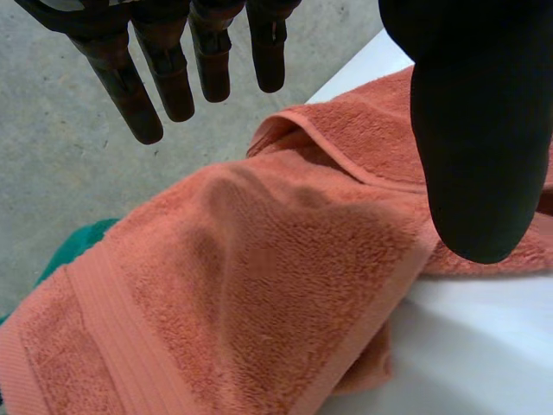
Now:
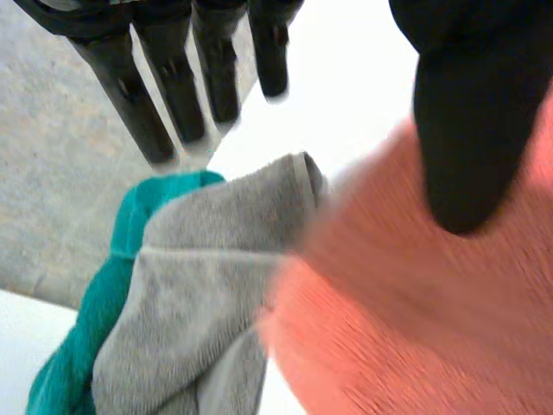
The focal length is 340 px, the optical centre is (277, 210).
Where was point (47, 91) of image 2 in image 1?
[28, 103]
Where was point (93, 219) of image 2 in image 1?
[24, 254]
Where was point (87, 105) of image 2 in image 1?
[67, 128]
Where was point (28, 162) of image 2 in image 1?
out of view
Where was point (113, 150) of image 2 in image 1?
[79, 182]
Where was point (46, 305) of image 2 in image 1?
out of view
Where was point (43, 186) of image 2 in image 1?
out of view
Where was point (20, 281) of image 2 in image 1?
out of view
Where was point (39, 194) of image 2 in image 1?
out of view
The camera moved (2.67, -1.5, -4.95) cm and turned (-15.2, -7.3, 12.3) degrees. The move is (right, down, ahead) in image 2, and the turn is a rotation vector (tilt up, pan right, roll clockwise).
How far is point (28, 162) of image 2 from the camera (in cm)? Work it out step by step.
In image 1: out of view, so can't triangulate
Depth by eye ≈ 47.2 cm
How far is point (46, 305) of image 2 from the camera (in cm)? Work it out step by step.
In image 1: out of view, so can't triangulate
Depth by eye ≈ 51.1 cm
